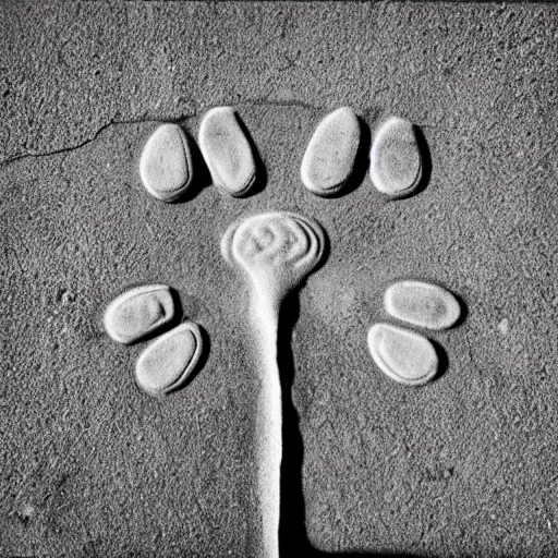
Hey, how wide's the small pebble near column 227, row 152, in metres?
0.026 m.

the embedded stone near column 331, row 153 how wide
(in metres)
0.026 m.

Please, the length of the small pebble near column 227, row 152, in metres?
0.049 m.

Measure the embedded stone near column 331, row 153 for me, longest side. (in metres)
0.050 m.

